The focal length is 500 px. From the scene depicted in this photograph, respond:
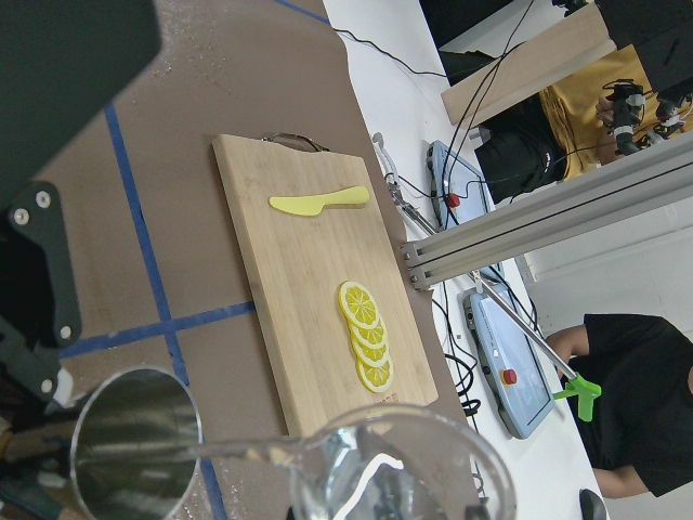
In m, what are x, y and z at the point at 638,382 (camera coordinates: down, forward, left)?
(0.360, 1.442, -0.839)

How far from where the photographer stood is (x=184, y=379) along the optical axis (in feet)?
1.29

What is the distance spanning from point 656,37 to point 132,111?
3.442 feet

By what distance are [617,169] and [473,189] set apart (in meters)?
0.66

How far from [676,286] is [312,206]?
85.17 inches

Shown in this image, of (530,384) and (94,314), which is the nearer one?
(94,314)

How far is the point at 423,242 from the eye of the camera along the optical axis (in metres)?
0.67

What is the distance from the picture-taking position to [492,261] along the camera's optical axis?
622 mm

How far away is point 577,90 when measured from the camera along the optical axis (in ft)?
4.90

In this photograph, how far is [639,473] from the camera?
142.4 cm

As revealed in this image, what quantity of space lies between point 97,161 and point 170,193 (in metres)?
0.06

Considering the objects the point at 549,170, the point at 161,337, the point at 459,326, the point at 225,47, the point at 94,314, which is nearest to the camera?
the point at 94,314

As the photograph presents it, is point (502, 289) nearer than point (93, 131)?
No

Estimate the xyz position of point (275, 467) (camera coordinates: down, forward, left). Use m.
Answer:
(0.179, 0.429, 0.062)

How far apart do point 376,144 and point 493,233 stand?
15.87 inches

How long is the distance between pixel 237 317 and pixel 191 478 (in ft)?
0.92

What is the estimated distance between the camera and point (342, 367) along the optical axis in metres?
0.51

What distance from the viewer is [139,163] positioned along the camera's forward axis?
0.43 metres

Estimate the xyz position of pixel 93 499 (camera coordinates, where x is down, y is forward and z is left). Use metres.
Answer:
(0.081, 0.168, 0.086)

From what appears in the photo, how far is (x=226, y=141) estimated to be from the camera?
0.49 meters

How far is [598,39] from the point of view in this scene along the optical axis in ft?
3.55

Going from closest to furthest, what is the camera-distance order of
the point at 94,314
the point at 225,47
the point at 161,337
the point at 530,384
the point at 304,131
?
the point at 94,314
the point at 161,337
the point at 225,47
the point at 304,131
the point at 530,384

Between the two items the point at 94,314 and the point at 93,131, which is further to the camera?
the point at 93,131
